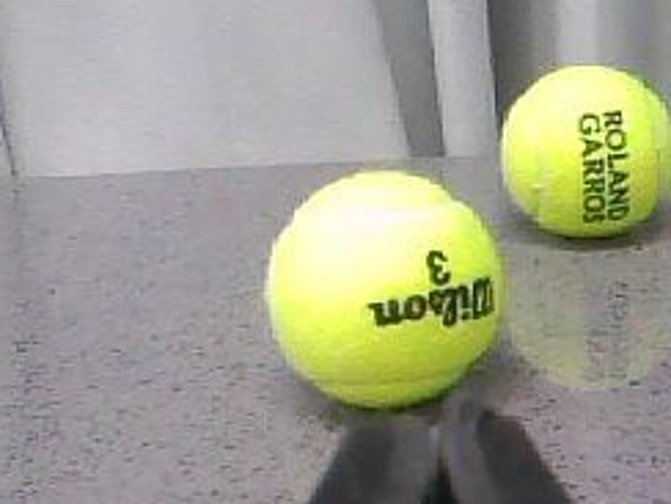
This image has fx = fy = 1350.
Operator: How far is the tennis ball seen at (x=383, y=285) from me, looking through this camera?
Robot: 36.6 centimeters
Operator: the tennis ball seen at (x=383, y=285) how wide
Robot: 6.5 centimeters
